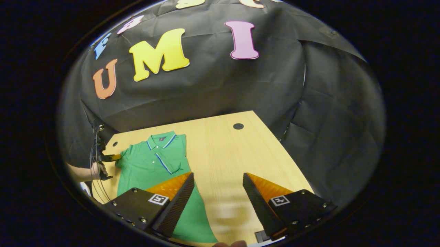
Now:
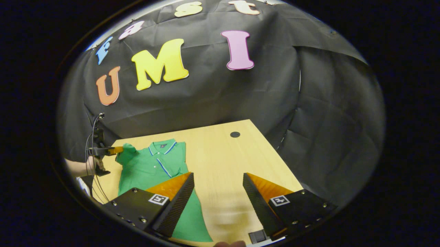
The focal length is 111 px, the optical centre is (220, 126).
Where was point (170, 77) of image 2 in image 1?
[170, 66]
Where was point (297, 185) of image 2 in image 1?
[303, 179]
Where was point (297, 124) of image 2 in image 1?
[300, 117]
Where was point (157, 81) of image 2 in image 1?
[156, 71]
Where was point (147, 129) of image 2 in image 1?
[146, 121]
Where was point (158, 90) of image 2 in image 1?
[157, 80]
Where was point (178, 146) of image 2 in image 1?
[178, 139]
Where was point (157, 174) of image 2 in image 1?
[157, 169]
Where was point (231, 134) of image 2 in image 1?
[234, 126]
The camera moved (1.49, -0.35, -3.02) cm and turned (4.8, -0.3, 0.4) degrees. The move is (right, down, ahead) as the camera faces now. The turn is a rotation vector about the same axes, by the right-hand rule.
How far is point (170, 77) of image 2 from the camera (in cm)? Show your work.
Match in image 1: (170, 66)
Lens distortion: too large to triangulate
Depth ≈ 51.4 cm
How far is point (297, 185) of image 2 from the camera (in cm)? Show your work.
Match in image 1: (303, 179)
Lens distortion: too large to triangulate
Depth ≈ 24.3 cm
